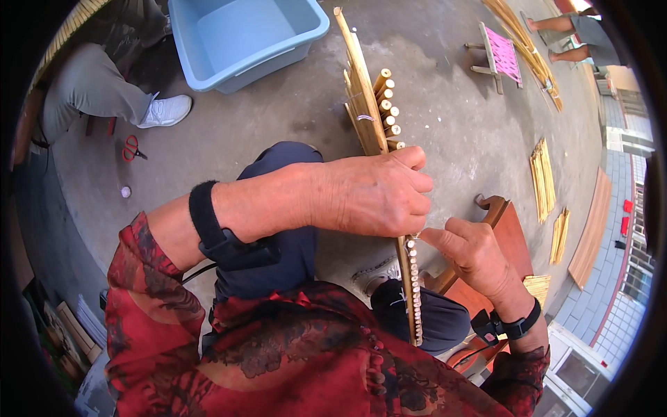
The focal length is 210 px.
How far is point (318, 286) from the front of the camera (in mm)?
347

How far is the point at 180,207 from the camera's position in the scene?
14.5 cm

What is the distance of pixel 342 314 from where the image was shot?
1.025ft

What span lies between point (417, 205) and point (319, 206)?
0.288ft

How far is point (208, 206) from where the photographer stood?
14.8 cm

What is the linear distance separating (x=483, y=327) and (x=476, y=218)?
72.2 centimetres

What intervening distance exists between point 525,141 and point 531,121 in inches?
7.33

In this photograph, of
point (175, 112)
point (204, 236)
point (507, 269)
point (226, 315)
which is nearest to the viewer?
point (204, 236)

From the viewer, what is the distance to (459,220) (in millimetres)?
216

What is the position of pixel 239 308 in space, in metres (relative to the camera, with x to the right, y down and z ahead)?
(-0.149, 0.160, 0.286)

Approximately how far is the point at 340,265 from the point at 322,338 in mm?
544

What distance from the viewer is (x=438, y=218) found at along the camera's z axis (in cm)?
76.4

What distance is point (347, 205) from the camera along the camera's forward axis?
17.2 cm

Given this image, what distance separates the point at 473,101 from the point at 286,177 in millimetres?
941

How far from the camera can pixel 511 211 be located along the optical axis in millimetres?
596

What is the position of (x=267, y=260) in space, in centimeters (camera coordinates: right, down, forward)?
(-6.8, 5.5, 20.9)

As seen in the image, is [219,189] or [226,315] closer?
[219,189]

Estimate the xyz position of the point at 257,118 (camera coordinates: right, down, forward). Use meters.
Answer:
(-0.240, -0.274, 0.597)

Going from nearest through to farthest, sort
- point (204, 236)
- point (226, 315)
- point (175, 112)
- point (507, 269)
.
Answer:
point (204, 236) → point (507, 269) → point (226, 315) → point (175, 112)

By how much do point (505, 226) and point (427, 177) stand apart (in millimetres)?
682

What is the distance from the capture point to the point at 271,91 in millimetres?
584

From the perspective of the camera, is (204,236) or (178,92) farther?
(178,92)

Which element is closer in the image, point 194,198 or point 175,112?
point 194,198
